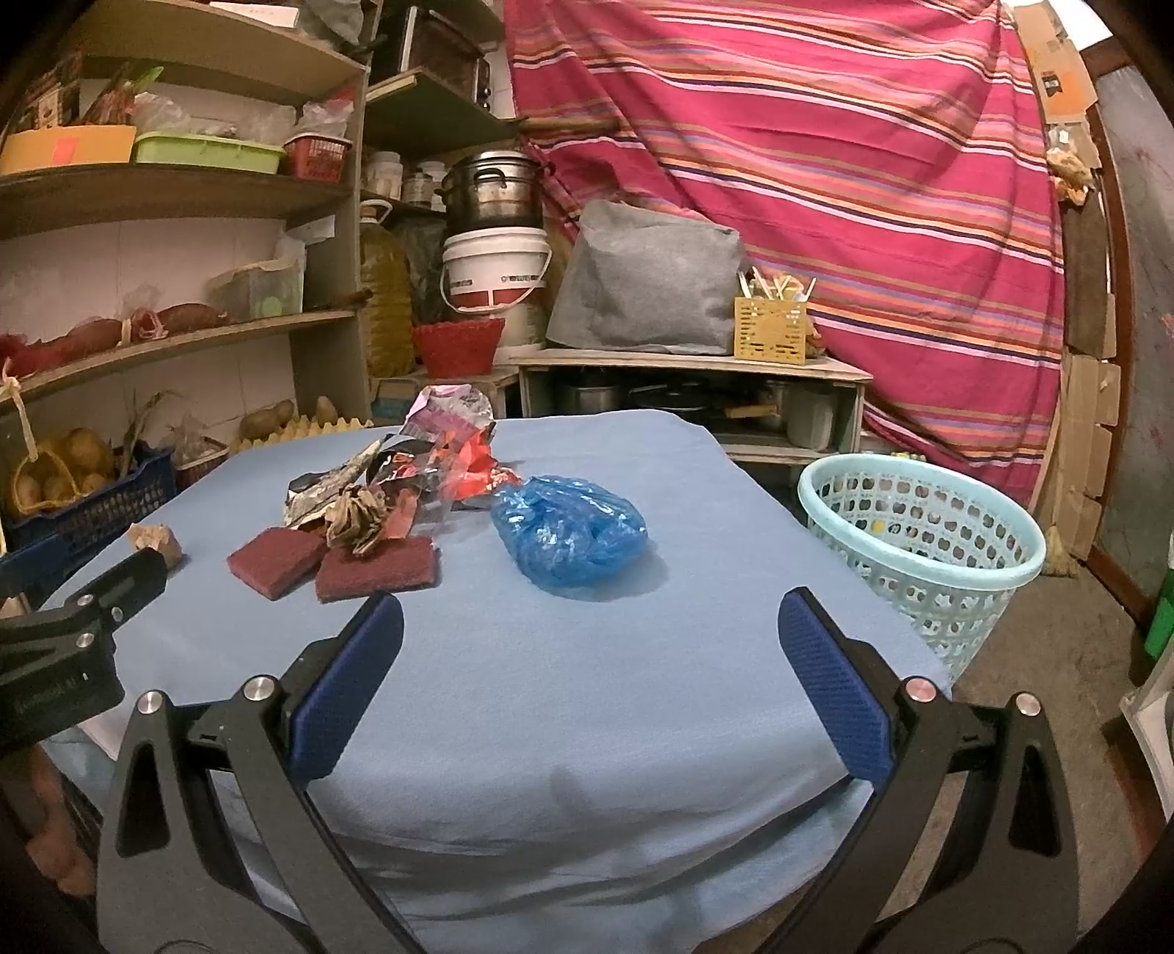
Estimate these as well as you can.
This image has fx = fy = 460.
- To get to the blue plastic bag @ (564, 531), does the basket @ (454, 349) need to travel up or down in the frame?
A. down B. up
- A
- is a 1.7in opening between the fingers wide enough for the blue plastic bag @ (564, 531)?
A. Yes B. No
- B
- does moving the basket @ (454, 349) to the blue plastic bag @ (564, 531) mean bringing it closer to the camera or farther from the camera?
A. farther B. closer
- B
